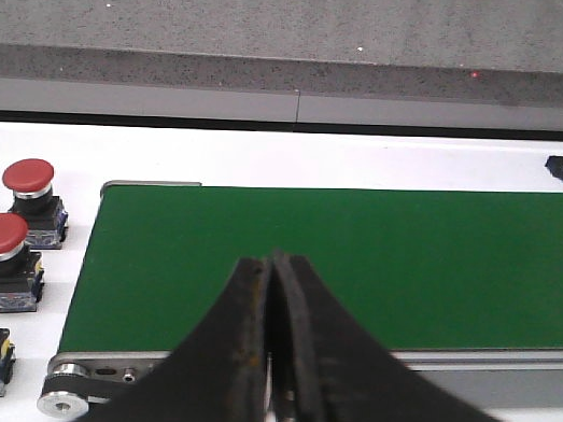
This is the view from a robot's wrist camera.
Let me know the depth of pixel [382, 360]. No need to be exact. Use a full sentence.
In this image, the depth of pixel [382, 360] is roughly 8 cm.

Of pixel [146, 22] and pixel [468, 375], is the latter farther from the camera?
Nope.

Give me the difference in range between pixel [32, 11] and pixel [392, 201], the first being farther. No need to be exact. Use a full sentence.
The depth of pixel [32, 11] exceeds that of pixel [392, 201] by 14 cm.

How much distance separates the camera from pixel [85, 3]? No need to be exact. Use a full sentence.
The distance between the lens and pixel [85, 3] is 61 cm.

What's the camera depth reading for pixel [176, 421]? No need to be exact. Use a full sentence.
The estimated depth of pixel [176, 421] from the camera is 6 cm.

Pixel [146, 22] to pixel [382, 360], how far? No need to be exact. Use a full sentence.
Taking depth into account, pixel [146, 22] and pixel [382, 360] are 58 cm apart.

